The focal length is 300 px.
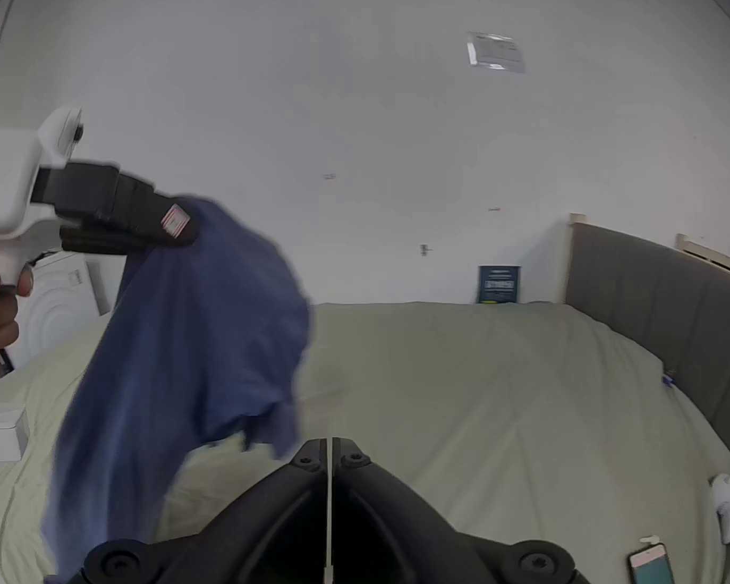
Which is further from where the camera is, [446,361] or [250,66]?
[250,66]

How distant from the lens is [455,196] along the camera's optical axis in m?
1.052

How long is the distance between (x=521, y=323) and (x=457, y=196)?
50.0cm

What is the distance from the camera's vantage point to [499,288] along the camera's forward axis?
44.89 inches

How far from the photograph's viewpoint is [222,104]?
3.168 feet

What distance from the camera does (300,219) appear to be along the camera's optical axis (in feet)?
3.605

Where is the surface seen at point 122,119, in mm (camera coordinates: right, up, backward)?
(-1104, 859, -965)

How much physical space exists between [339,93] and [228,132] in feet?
1.477

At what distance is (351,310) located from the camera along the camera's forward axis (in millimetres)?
1042

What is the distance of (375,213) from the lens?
42.67 inches

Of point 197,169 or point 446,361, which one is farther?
point 197,169

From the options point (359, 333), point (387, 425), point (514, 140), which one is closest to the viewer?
point (387, 425)

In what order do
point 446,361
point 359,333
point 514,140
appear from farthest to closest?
point 514,140 > point 359,333 > point 446,361

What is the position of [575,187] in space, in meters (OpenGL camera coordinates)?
(0.857, 0.427, -0.997)

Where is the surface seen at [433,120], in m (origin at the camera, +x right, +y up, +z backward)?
(0.261, 0.615, -0.971)

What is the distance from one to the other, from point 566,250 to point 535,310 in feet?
1.020

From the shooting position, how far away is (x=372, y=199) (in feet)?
3.505

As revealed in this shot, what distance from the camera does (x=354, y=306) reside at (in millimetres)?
1082

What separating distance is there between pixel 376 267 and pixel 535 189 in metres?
0.700

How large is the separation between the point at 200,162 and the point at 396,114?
78.7 centimetres

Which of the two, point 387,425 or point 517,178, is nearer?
point 387,425

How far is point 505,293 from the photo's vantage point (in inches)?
45.02
